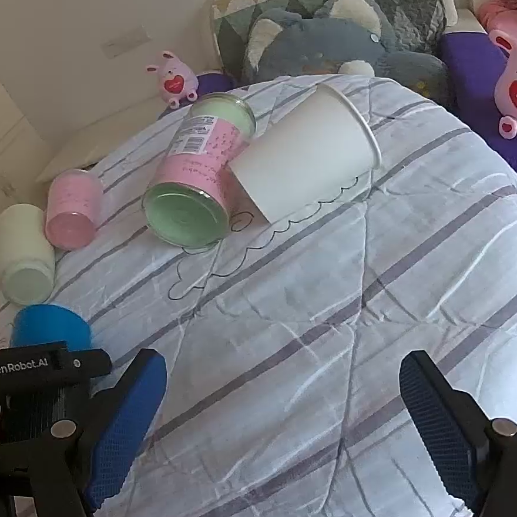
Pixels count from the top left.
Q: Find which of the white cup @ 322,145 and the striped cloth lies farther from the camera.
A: the white cup
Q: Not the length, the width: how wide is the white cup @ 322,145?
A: around 8.9 cm
